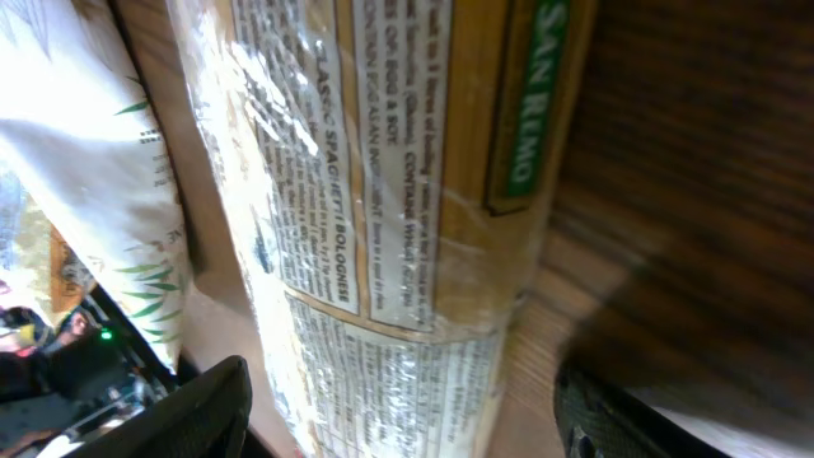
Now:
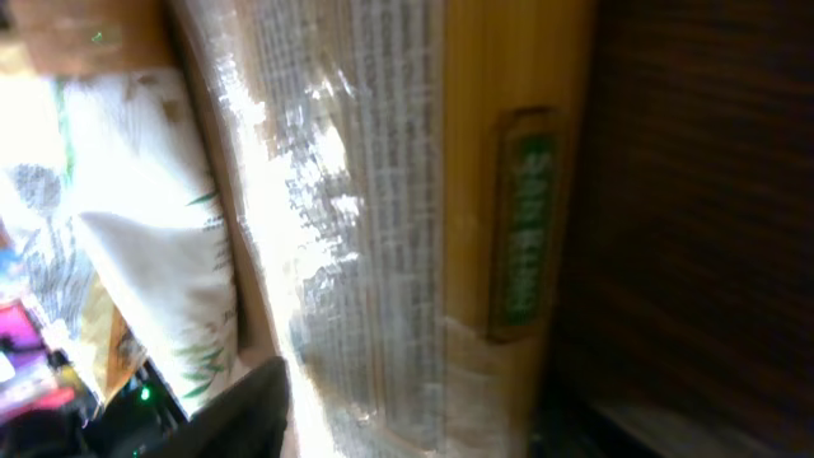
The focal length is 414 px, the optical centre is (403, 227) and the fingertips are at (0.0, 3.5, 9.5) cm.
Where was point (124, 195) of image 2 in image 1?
[40, 100]
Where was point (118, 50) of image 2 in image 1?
out of view
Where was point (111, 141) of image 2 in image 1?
[14, 36]
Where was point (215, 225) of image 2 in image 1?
[151, 139]
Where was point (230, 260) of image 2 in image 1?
[173, 177]
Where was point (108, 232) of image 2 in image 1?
[29, 143]
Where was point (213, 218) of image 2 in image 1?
[147, 131]
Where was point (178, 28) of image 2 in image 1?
out of view
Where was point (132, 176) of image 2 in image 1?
[47, 78]
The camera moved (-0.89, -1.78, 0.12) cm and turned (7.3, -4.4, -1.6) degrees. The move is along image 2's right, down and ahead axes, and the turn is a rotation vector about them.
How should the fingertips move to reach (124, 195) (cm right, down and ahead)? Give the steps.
Same point in image 1: (40, 100)
Lens distortion: small
Corrected for the turn = (40, 100) rotated by (-7.3, 4.4, 1.6) degrees = (105, 153)
Shift in y = 153 - 195 = -42 px
Pixels from centre = 153 - 227 = -74 px
Depth = (focal length · move down - pixels from centre · move ahead) / shift = (414 · (-1.78) - (-74) · 0.12) / (-42) = (-736.92 - (-8.88)) / (-42) = -728.04 / (-42) = 17.3 cm
Right of the camera ≈ -11.8 cm
Down from the camera ≈ -1.4 cm
Offset = (right, down, depth) - fingertips = (-11.8, -1.4, 17.3) - (0.0, 3.5, 9.5) = (-11.8, -4.9, 7.8) cm
Between the fingers? no
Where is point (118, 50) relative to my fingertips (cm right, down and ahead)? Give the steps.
Same point in image 1: out of view, so can't triangulate
Depth ≈ 15.2 cm
Right of the camera ≈ -10.6 cm
Down from the camera ≈ -6.6 cm
Offset = (right, down, depth) - fingertips = (-10.6, -6.6, 15.2) - (0.0, 3.5, 9.5) = (-10.6, -10.1, 5.7) cm
Between the fingers? no
